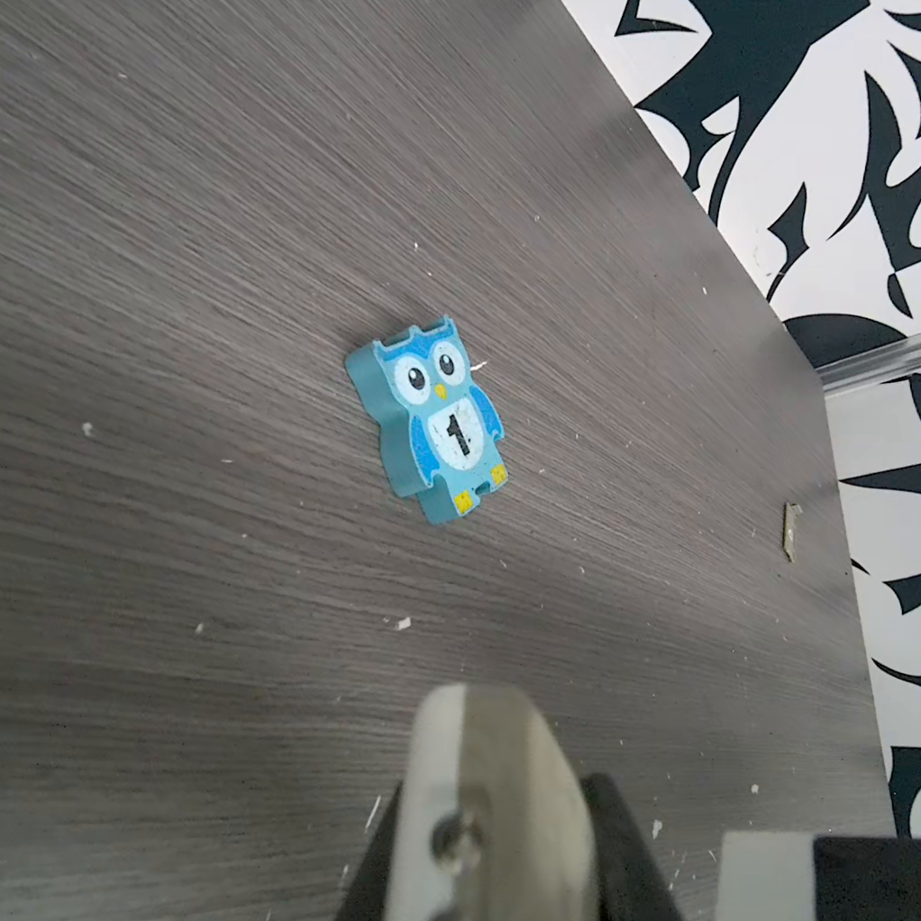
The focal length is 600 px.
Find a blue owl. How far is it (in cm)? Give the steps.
Pixel: (440, 431)
Edge pixels: (398, 335), (469, 511)
Apparent size = √((469 − 398)² + (511 − 335)²) = 190 px
Real size ≈ 6.8 cm
Depth = focal length × real size ÷ apparent size = 600 × 6.8 ÷ 190 = 21.5 cm
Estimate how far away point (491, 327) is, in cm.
30.3
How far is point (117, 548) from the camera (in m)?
0.16
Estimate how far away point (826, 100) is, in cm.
55.3
